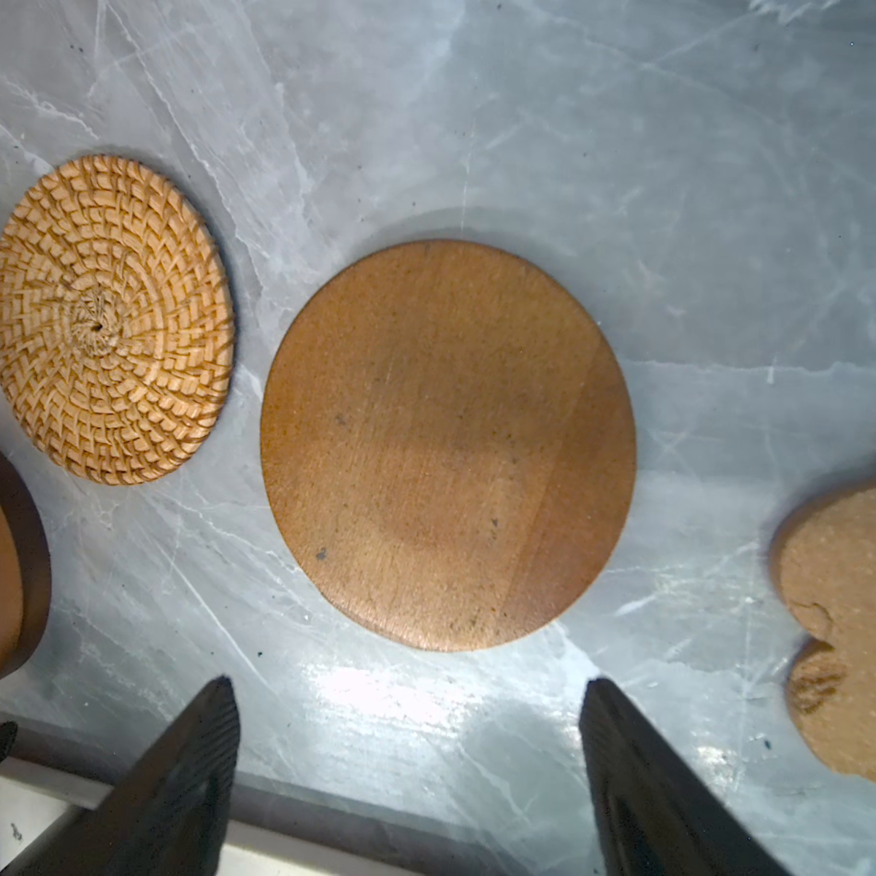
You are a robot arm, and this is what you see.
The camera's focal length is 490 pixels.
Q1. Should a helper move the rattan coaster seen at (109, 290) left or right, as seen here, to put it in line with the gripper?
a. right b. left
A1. a. right

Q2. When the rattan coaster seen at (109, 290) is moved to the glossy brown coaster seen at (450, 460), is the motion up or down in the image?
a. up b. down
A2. b. down

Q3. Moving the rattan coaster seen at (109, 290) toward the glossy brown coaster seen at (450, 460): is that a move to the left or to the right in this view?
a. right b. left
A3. a. right

